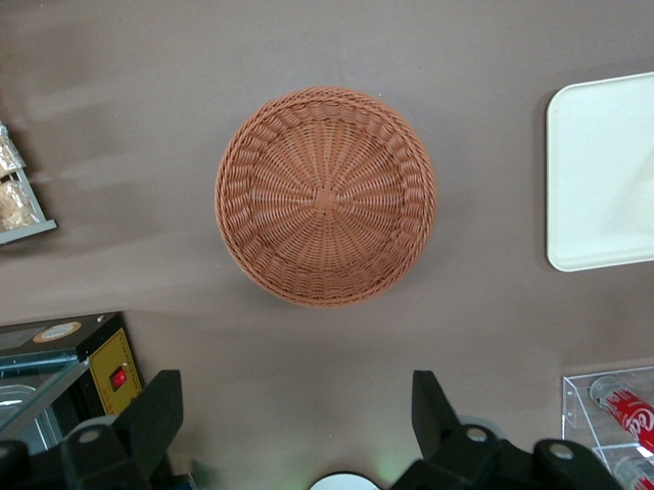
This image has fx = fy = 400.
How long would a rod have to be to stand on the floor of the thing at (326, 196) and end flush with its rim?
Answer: 0.05 metres.
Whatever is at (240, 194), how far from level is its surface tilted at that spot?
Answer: 56°.
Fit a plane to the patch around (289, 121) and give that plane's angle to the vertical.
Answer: 31°.
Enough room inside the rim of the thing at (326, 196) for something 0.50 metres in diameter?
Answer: No.
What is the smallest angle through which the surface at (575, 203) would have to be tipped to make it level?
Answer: 1°.
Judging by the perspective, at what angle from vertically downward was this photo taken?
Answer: 15°.
